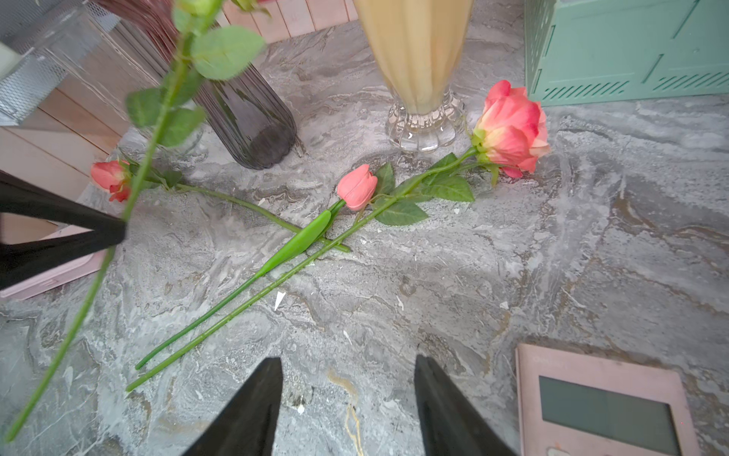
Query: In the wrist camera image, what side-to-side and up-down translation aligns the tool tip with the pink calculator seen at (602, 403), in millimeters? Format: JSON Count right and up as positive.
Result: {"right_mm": 150, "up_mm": -69}
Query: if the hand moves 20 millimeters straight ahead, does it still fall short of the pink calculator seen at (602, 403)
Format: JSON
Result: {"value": true}
